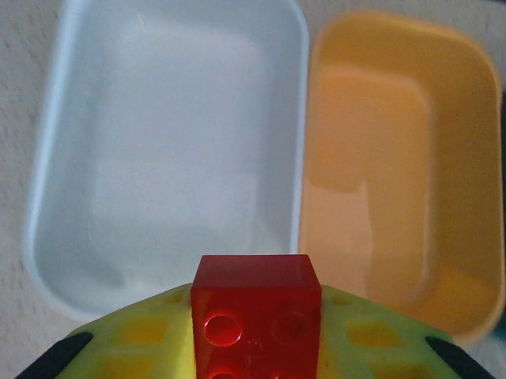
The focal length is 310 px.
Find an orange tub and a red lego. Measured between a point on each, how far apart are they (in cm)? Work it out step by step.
Orange tub: pixel (401, 227), depth ≈ 28.3 cm
Red lego: pixel (257, 303), depth ≈ 7.2 cm
Gap in the image plane ≈ 13.7 cm
Depth gap = 28.3 - 7.2 = 21.1 cm
Straight-line distance = √(gap in the image plane² + depth gap²) = √(13.7² + 21.1²) = 25.2 cm
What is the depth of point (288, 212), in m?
0.208
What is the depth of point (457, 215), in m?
0.266
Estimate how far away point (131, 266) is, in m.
0.241
